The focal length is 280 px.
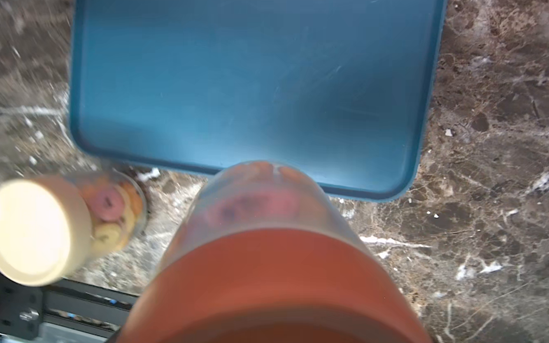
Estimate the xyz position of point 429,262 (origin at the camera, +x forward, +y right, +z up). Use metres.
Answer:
(0.286, 0.159, -0.088)

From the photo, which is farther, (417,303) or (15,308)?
(15,308)

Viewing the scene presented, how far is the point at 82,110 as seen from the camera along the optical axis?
316 mm

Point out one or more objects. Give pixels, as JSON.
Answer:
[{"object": "orange-lidded jar", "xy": [263, 306]}]

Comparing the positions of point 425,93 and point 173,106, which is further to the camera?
point 173,106

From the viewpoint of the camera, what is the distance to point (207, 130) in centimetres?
30.0

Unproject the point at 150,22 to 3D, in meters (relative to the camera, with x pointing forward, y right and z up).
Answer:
(0.301, -0.135, 0.152)

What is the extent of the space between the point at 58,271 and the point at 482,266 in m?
0.388

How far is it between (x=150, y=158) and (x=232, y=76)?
0.126 m

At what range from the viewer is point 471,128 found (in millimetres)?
274

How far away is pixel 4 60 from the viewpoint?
326 millimetres

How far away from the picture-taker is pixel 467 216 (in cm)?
27.9

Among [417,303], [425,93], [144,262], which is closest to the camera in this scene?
[425,93]

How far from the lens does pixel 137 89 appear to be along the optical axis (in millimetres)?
307

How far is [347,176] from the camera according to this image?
0.938ft

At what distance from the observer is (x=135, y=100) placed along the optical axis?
1.010 ft

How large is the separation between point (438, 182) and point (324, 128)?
0.124 meters

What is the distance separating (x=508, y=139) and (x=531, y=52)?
0.078m
